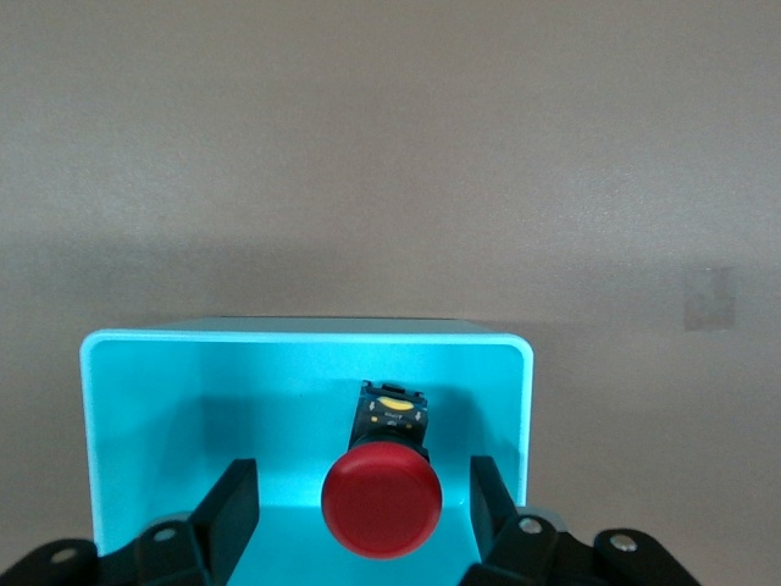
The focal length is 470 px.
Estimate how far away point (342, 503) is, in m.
0.142
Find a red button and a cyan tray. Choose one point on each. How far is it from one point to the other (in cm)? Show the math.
Red button: pixel (380, 499), depth ≈ 14.3 cm
Cyan tray: pixel (305, 353), depth ≈ 21.8 cm
Gap across the image ≈ 5.1 cm
Depth gap = 21.8 − 14.3 = 7.5 cm
Straight-line distance = √(gap across the image² + depth gap²) = √(5.1² + 7.5²) = 9.1 cm
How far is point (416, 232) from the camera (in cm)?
21.3
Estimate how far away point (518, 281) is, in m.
0.216
